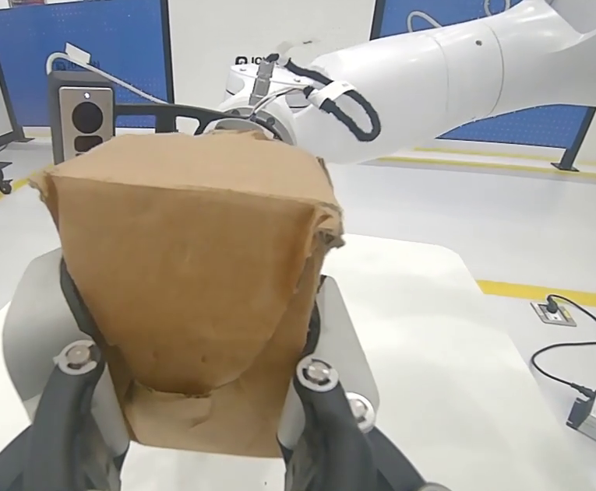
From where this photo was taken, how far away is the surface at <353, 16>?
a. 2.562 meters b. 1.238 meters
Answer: a. 2.562 meters
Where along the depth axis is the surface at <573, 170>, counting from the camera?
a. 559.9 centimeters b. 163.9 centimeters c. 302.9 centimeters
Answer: c. 302.9 centimeters
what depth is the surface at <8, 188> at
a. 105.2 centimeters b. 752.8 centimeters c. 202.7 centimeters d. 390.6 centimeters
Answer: c. 202.7 centimeters
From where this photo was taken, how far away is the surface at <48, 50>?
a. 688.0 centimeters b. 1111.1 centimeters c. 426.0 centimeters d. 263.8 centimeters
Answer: d. 263.8 centimeters
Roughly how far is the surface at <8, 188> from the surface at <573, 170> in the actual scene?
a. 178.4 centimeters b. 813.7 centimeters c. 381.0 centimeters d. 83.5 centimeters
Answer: c. 381.0 centimeters
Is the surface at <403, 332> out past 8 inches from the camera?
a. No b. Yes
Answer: b. Yes
